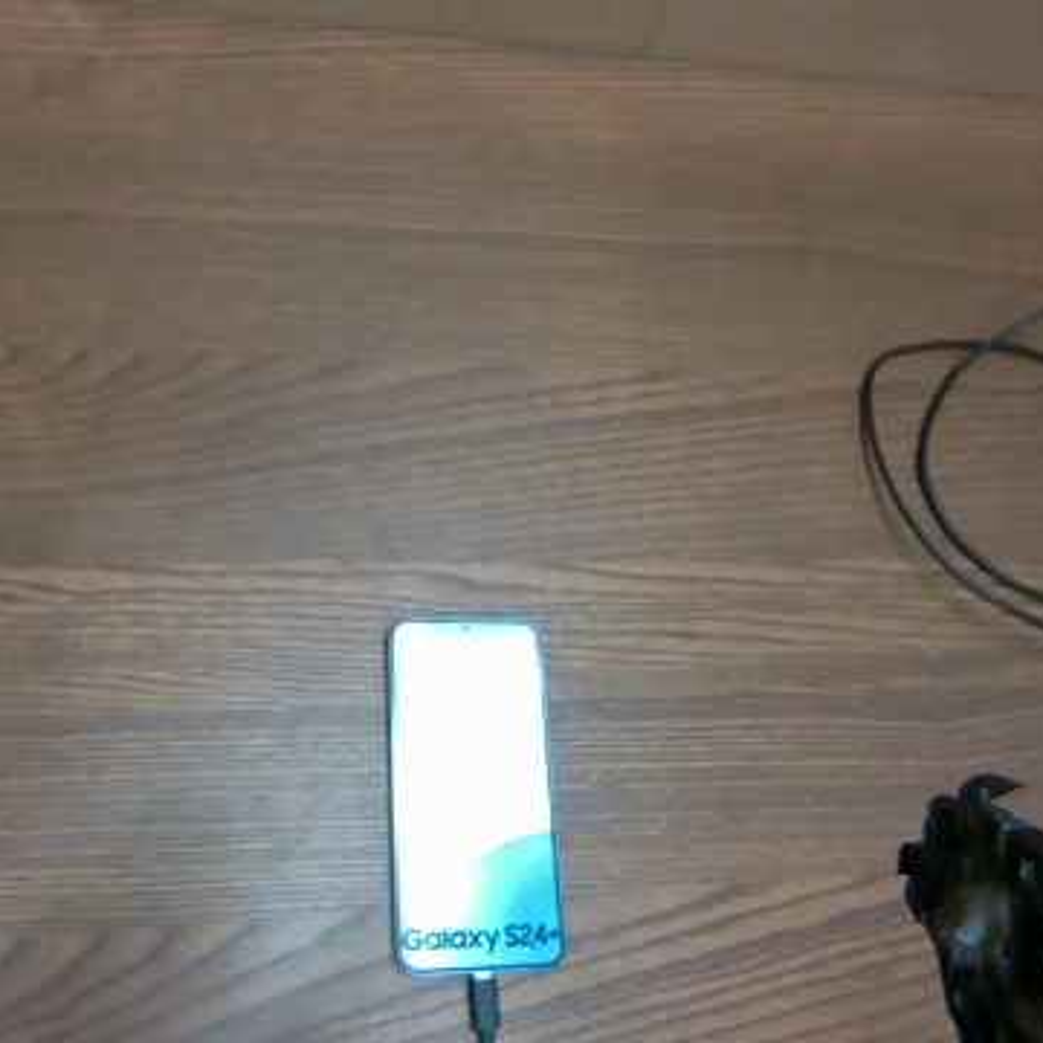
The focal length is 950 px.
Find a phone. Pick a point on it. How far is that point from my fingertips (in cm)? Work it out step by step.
Where the fingertips would meet: pixel (404, 855), depth ≈ 9.5 cm
Phone: pixel (479, 902), depth ≈ 41.7 cm
Forward = object depth - fingertip depth = 41.7 - 9.5 = 32.2 cm
Right of the fingertips ≈ 3.0 cm
Down from the fingertips ≈ 13.5 cm
Total distance = √(forward² + right² + down²) = √(32.2² + 3.0² + 13.5²) = 35.0 cm
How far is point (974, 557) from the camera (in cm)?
54.4
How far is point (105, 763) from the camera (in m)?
0.418
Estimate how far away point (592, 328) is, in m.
0.558
